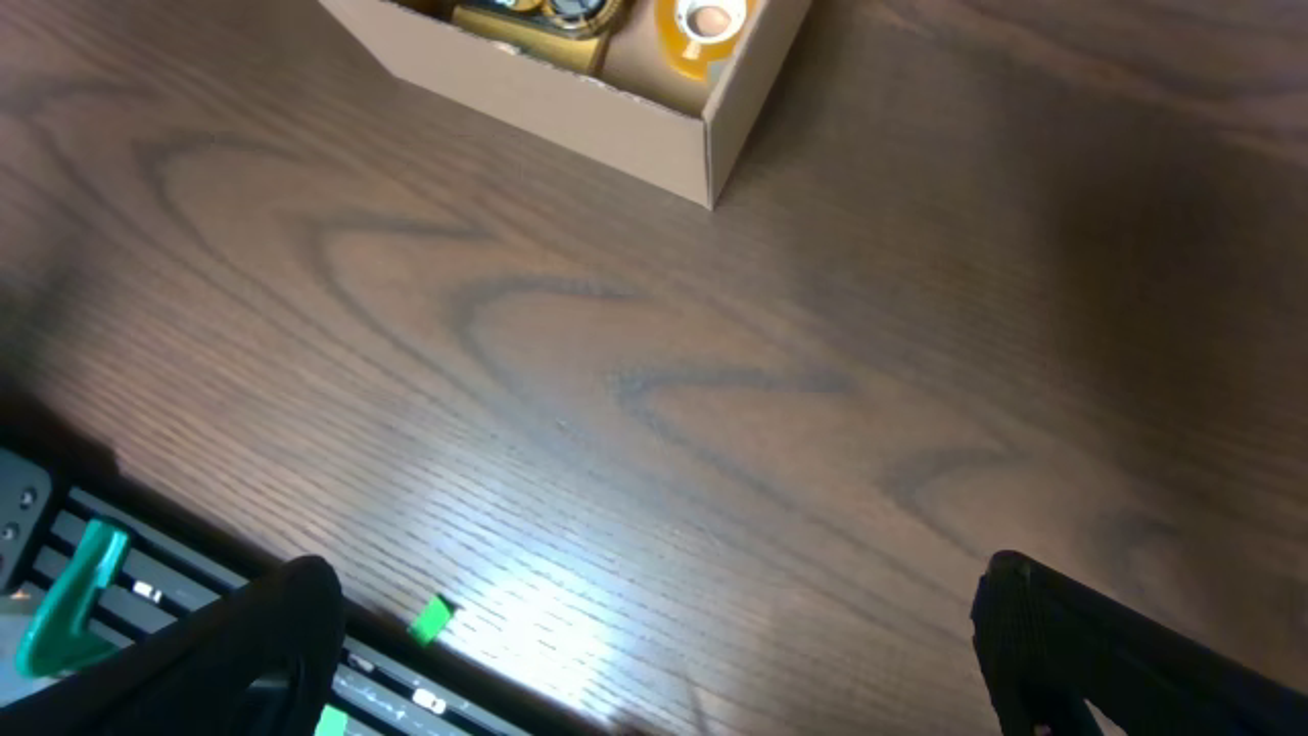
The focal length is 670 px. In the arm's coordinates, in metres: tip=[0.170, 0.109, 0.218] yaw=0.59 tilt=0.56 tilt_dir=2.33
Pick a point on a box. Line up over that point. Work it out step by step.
Box: pixel (675, 146)
Spot straight below the gripper: (700, 494)
Offset right in the image ≈ -0.007 m
Offset up in the image ≈ 0.143 m
Image right, in the arm's axes = (cos(yaw), sin(yaw)) = (cos(0.59), sin(0.59)) = (0.831, 0.556)
Image up, in the arm's axes = (-sin(yaw), cos(yaw)) = (-0.556, 0.831)
Move = offset right × image right + offset up × image up = -0.007 × (0.831, 0.556) + 0.143 × (-0.556, 0.831) = (-0.085, 0.115) m
Goal = tip + move = (0.170, 0.109) + (-0.085, 0.115) = (0.085, 0.224) m
Distance to move = √((-0.085)² + 0.115²) = 0.143 m
Lined up before the move (within 0.02 m)? 0.143 ≥ 0.02, so no
